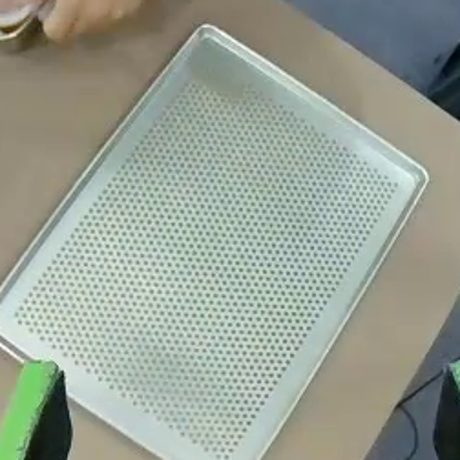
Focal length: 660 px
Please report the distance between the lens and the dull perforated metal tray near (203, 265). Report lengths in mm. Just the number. 663
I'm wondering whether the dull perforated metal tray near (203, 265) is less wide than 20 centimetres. no
